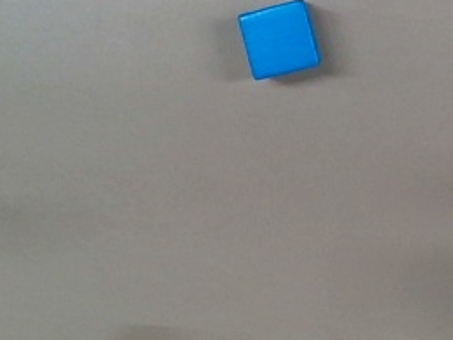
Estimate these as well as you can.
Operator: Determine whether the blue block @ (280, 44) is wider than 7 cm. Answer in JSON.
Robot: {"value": false}
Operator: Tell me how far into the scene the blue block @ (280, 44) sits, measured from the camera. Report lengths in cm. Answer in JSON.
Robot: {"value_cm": 48.9}
